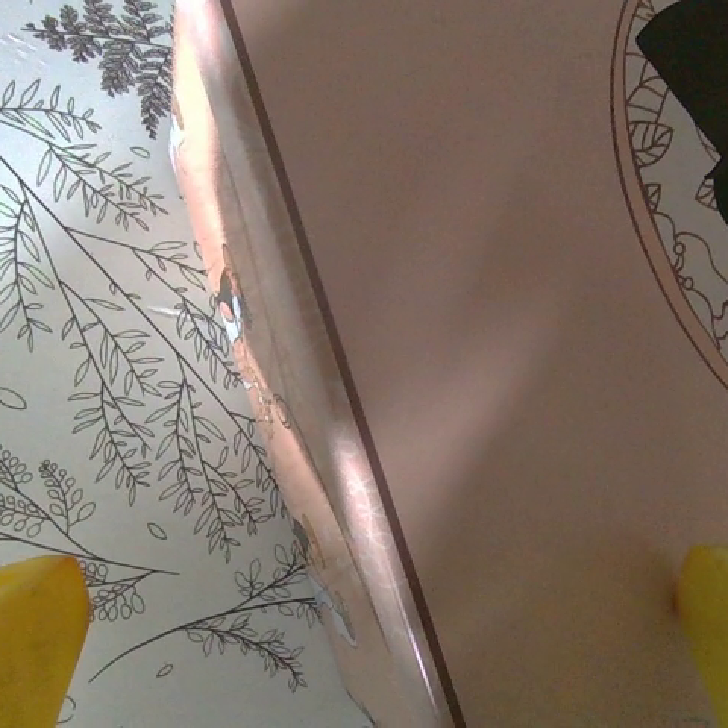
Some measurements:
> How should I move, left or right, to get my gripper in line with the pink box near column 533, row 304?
right
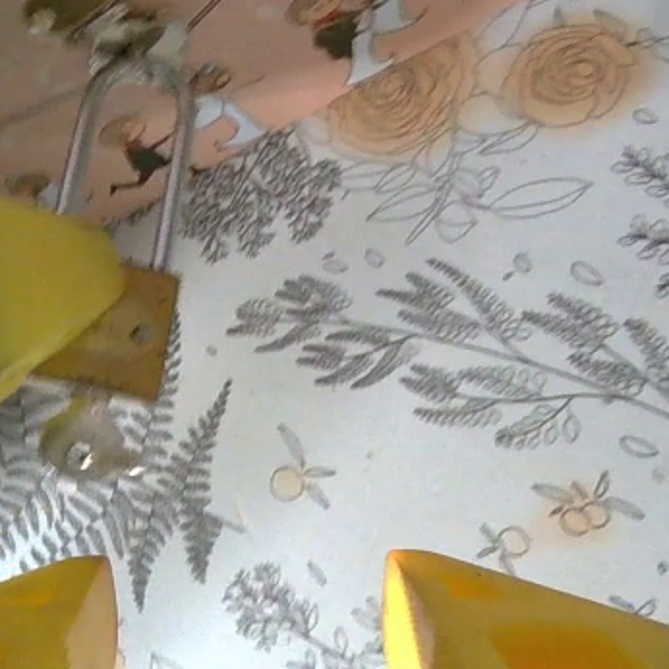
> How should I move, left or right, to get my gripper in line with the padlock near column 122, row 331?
left
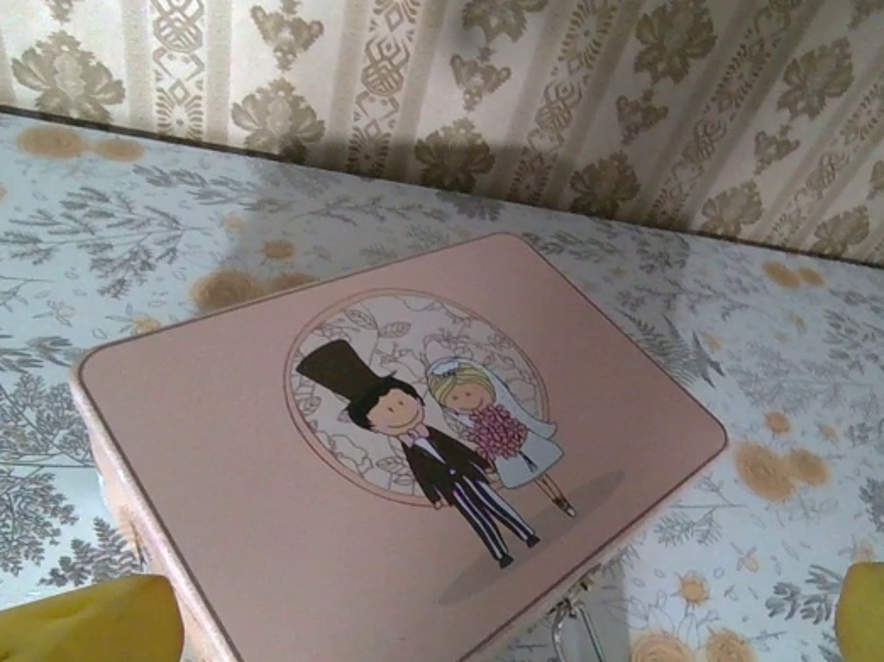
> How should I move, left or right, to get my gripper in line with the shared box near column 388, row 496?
left
